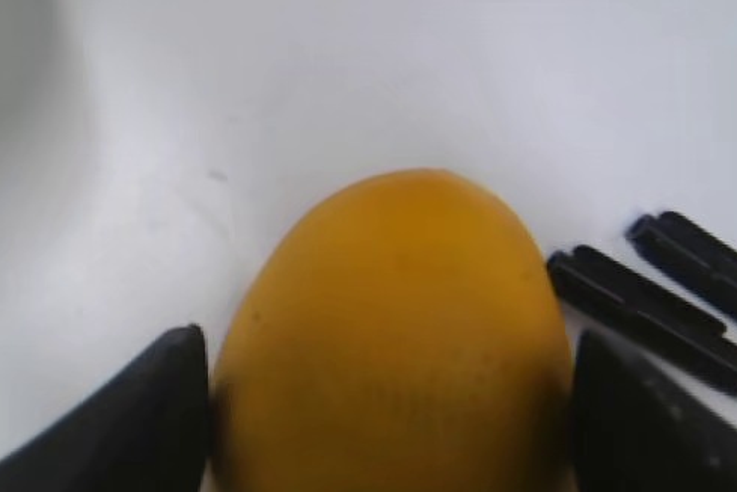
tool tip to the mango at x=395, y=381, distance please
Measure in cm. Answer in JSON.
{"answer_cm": 1.9}

